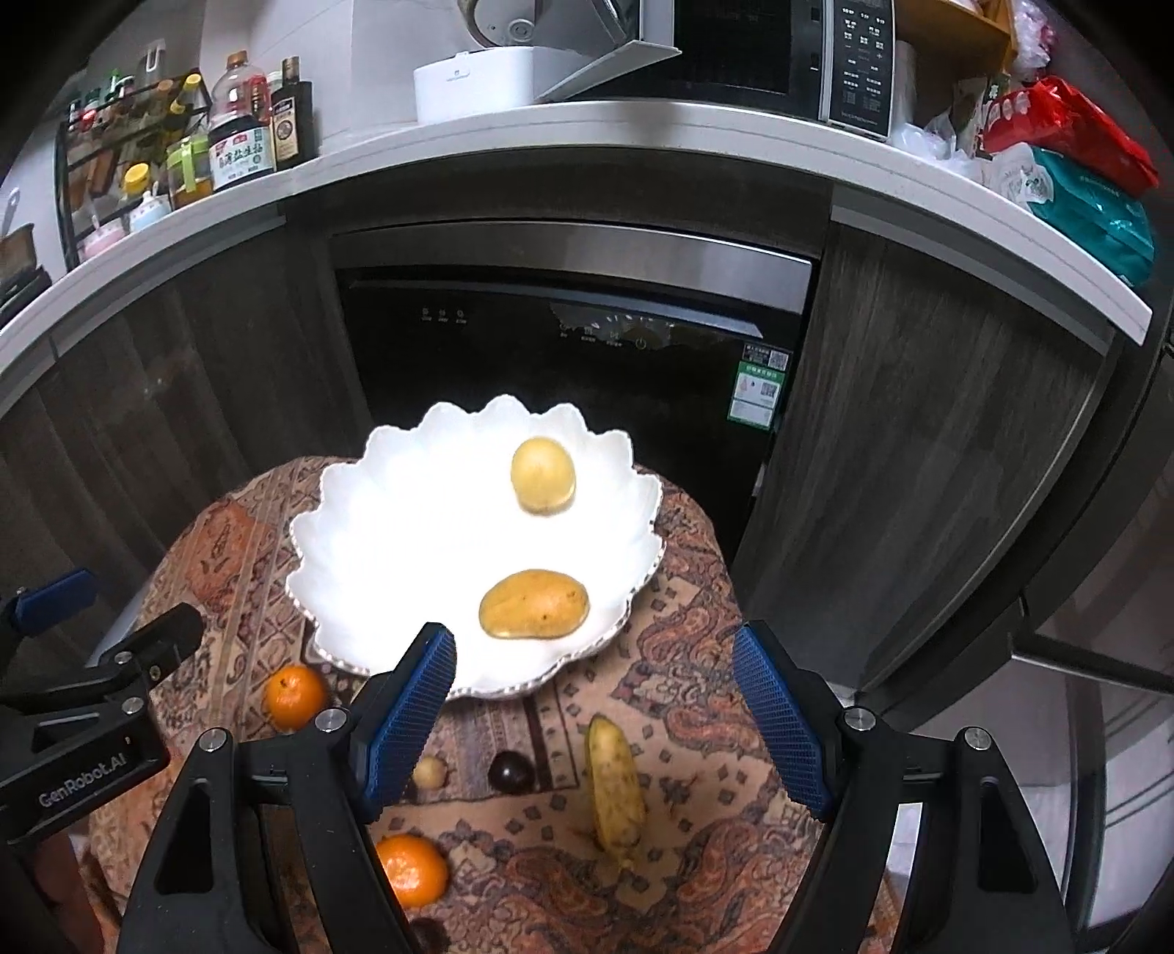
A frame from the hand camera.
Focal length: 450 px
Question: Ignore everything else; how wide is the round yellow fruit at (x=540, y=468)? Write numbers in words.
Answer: five centimetres

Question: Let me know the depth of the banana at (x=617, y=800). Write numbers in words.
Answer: twenty-one centimetres

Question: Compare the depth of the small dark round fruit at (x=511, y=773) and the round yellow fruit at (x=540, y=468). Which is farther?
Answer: the round yellow fruit

